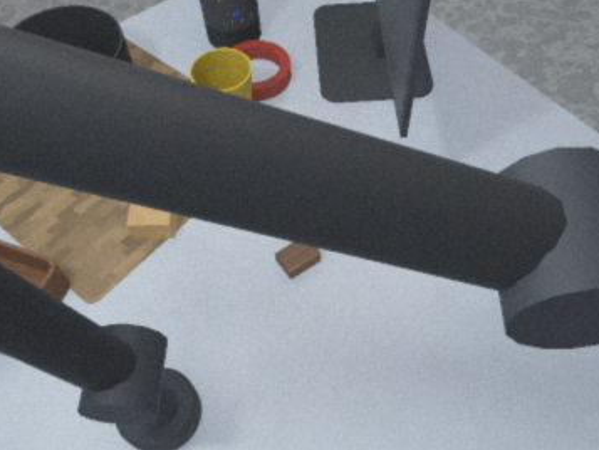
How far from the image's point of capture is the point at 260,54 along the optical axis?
0.903 metres

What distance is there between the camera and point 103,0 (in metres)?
2.563

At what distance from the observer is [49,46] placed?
0.199m

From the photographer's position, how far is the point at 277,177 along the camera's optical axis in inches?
8.06

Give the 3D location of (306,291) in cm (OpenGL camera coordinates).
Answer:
(0.9, -8.1, -68.1)

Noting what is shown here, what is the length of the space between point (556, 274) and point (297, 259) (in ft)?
1.557

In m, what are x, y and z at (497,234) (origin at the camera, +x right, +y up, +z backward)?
(0.079, -0.004, -0.224)

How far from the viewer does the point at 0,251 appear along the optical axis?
27.77 inches

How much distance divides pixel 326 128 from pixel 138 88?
0.227 ft

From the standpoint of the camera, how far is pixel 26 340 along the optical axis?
37.9 cm

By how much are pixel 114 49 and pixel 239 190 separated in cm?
77.6

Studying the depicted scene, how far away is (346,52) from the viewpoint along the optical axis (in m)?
0.896

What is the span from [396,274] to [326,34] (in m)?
0.438

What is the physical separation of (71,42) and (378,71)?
0.469 m

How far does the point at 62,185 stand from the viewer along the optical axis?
20.8cm

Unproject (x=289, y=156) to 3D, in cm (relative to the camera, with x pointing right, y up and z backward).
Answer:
(-0.3, 2.4, -20.6)

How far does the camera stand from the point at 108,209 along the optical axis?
29.99 inches
